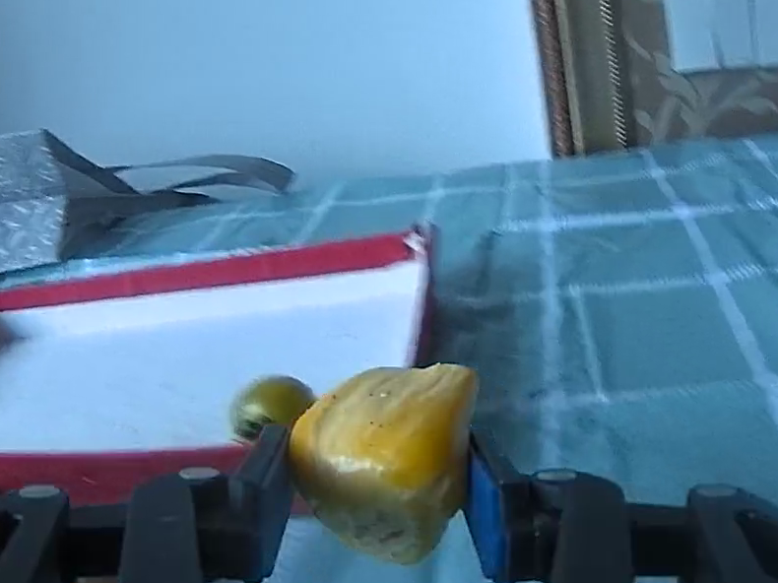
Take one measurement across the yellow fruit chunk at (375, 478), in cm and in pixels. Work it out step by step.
Actual span ≈ 3.5 cm
Edges: (367, 554), (388, 369)
Apparent span = √((388 − 367)² + (554 − 369)²) = 186 px
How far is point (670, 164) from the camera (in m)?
0.56
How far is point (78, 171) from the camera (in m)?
0.62
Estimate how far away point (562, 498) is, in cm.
8.9
